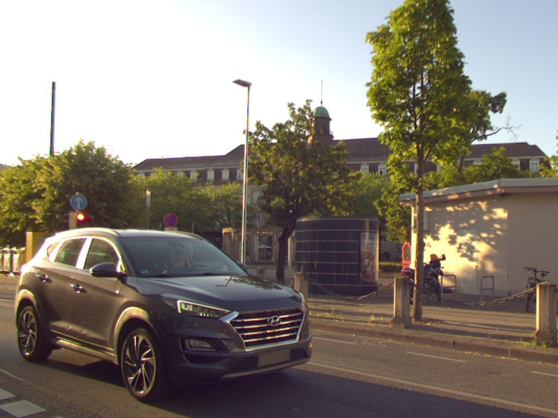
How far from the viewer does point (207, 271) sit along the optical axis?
5684 millimetres

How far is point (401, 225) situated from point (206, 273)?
33869 millimetres

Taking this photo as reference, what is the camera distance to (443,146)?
36.6 feet

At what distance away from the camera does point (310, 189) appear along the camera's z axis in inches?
968

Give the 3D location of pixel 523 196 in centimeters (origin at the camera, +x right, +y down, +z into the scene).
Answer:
(840, -45, 1767)

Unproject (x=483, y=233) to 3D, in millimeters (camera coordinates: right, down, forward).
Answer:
(7451, 860, 18776)

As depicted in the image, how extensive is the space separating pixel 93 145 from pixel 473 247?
21.4m

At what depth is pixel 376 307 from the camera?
566 inches

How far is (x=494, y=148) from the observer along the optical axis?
93.9ft

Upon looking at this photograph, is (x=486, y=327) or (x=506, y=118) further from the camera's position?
(x=506, y=118)

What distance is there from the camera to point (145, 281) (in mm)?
5253

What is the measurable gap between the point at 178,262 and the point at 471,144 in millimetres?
7898

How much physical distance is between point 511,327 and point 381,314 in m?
3.21

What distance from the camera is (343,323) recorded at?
11.3 meters

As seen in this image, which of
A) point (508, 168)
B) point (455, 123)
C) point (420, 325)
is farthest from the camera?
point (508, 168)

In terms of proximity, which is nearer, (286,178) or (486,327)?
(486,327)

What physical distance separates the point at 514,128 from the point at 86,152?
22.4m

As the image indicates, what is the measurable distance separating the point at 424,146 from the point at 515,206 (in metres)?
8.16

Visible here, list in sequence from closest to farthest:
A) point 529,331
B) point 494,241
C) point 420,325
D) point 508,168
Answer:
1. point 529,331
2. point 420,325
3. point 494,241
4. point 508,168

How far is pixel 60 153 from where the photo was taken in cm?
3106

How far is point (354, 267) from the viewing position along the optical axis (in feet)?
58.2

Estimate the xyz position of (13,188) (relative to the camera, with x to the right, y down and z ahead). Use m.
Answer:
(-15.85, -1.16, 33.18)

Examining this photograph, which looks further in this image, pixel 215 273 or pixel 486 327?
pixel 486 327
